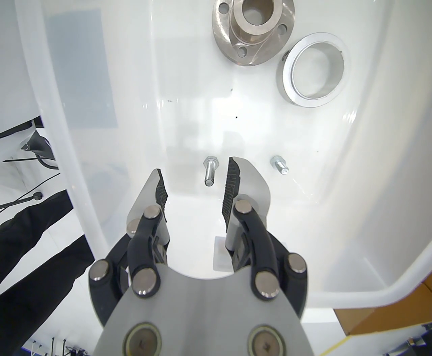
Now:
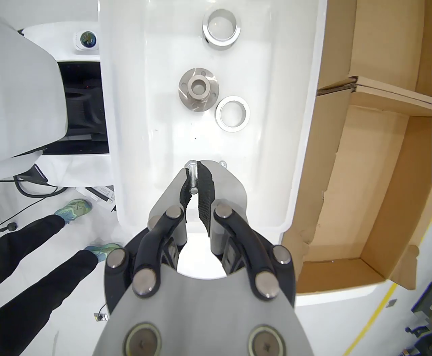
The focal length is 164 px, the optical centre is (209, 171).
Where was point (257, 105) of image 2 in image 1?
[360, 55]
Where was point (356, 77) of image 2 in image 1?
out of view
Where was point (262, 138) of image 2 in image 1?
[355, 120]
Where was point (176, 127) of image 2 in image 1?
[205, 96]
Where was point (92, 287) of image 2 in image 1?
hidden
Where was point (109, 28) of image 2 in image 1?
out of view
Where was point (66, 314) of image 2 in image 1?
hidden
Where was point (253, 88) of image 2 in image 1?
[358, 22]
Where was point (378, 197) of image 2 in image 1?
out of view
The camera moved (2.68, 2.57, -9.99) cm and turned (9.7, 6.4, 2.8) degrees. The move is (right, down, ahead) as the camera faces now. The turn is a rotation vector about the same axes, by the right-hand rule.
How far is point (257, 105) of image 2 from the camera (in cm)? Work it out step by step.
Same point in image 1: (360, 55)
Lens distortion: too large to triangulate
Estimated depth ≈ 23.8 cm
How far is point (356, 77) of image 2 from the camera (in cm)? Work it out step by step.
Same point in image 1: out of view, so can't triangulate
Estimated depth ≈ 17.1 cm
